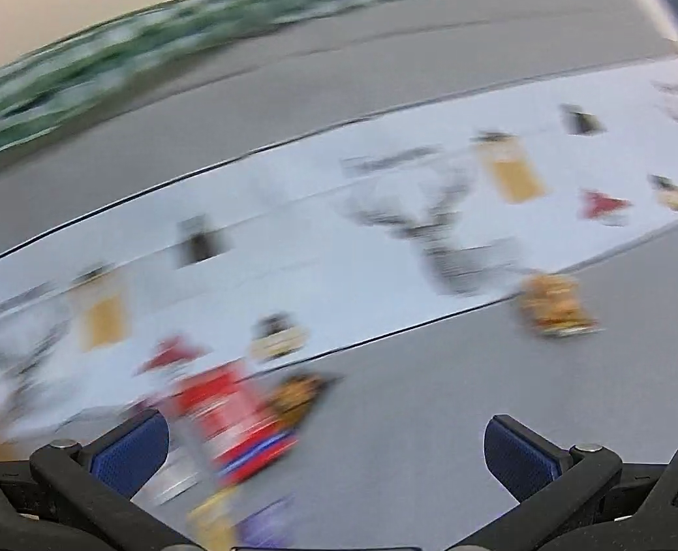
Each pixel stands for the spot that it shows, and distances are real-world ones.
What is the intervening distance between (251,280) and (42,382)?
0.340 meters

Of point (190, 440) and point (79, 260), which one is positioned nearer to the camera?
point (190, 440)

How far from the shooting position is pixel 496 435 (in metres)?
0.119

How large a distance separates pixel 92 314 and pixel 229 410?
294 mm

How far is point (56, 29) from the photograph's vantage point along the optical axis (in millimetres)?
660

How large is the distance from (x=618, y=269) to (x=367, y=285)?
0.328 meters

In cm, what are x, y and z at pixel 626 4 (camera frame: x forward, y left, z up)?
(74.8, -57.8, 55.2)

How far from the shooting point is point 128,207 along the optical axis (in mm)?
640

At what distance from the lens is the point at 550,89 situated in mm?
698

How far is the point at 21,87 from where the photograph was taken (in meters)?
0.578

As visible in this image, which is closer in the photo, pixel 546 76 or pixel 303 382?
pixel 303 382

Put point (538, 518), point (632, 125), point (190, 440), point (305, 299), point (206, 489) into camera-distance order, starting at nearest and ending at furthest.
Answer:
1. point (538, 518)
2. point (206, 489)
3. point (190, 440)
4. point (305, 299)
5. point (632, 125)

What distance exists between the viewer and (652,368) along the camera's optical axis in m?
0.404

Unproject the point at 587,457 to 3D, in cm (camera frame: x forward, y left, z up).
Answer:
(8.1, -4.8, -3.5)

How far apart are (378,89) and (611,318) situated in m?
0.448

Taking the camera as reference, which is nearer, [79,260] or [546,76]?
[79,260]

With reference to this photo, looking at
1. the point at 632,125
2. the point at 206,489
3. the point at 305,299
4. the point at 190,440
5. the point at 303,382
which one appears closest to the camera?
the point at 206,489

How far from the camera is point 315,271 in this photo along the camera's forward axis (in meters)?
0.628

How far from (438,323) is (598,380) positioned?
0.201m

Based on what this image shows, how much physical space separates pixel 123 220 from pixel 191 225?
0.102m

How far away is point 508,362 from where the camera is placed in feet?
1.553

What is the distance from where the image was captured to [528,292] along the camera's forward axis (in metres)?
0.554

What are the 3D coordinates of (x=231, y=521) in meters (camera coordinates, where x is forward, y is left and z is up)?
(0.368, 0.090, -0.207)
